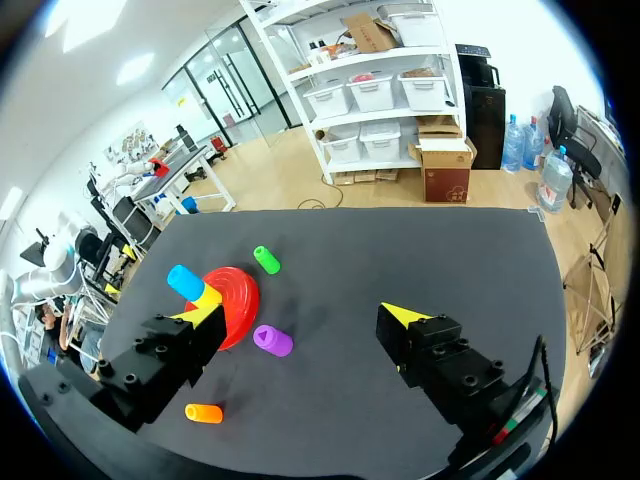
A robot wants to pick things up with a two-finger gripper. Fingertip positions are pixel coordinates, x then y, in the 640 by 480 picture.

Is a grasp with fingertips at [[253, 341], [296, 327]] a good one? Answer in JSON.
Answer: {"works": true}

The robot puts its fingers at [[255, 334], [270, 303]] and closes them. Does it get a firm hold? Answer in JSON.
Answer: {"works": false, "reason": "misses"}

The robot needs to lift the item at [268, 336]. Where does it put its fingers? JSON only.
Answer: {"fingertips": [[267, 358], [284, 325]]}

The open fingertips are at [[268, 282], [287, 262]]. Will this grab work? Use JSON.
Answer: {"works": false, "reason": "misses"}

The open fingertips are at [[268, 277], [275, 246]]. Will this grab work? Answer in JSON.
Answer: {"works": true}

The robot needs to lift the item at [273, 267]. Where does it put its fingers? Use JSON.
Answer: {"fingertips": [[258, 270], [278, 253]]}

